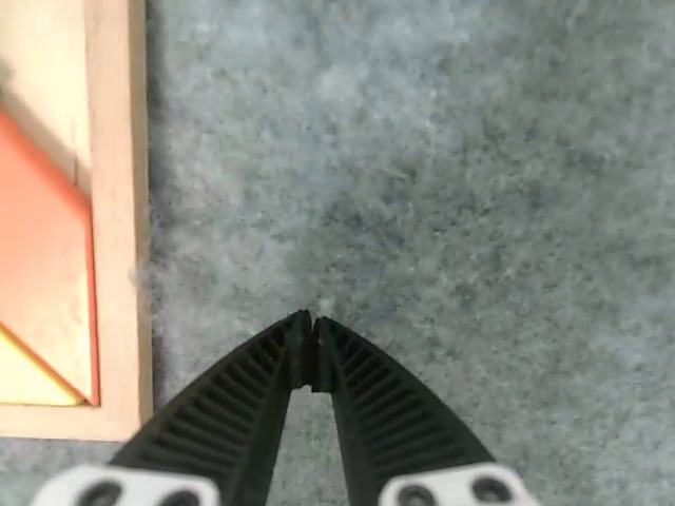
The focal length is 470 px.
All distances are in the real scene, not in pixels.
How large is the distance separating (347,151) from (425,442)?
6.9cm

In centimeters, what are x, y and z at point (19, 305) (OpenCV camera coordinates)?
(-7.8, 1.2, 11.4)

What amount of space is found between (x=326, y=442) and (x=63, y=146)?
0.10 metres

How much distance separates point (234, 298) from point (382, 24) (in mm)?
77

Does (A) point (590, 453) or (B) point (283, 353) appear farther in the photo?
(A) point (590, 453)

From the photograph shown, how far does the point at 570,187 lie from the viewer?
12.2cm

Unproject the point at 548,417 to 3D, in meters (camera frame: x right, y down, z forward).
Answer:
(0.058, 0.047, 0.137)

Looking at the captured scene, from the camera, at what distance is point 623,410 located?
13.7 centimetres

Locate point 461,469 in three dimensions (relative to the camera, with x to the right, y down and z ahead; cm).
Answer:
(1.8, 3.5, 7.7)

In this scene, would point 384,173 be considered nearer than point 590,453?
Yes

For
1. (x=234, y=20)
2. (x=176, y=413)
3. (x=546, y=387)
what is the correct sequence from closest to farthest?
(x=176, y=413), (x=234, y=20), (x=546, y=387)

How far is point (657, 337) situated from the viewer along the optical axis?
13.2cm

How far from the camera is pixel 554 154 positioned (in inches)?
4.72

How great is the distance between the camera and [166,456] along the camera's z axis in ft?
0.26

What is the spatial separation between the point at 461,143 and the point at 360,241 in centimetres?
3.5

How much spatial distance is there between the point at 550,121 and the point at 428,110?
0.03 metres

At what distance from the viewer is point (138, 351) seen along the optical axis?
4.69 inches

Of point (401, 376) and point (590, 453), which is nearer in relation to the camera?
point (401, 376)

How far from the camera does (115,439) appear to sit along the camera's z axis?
0.408 feet

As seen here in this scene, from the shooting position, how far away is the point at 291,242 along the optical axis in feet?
0.40

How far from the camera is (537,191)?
0.12m

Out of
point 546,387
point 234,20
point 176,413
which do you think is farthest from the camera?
point 546,387

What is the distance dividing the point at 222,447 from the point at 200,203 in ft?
0.20
